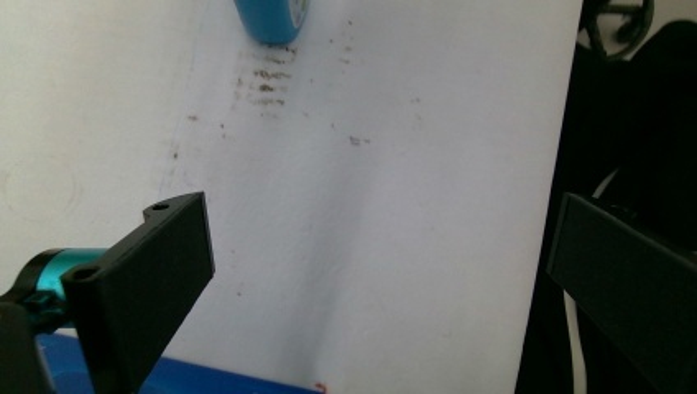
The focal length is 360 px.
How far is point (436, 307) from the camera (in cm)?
27.4
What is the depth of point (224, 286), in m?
0.265
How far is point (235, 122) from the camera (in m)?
0.276
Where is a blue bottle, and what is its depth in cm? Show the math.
Position in the image: (272, 17)
Edges: (244, 22), (301, 22)
Apparent span = 301 - 244 = 57 px
Real span ≈ 4.2 cm
Distance from the camera = focal length * real span / apparent span = 360 * 4.2 / 57 = 26.5 cm
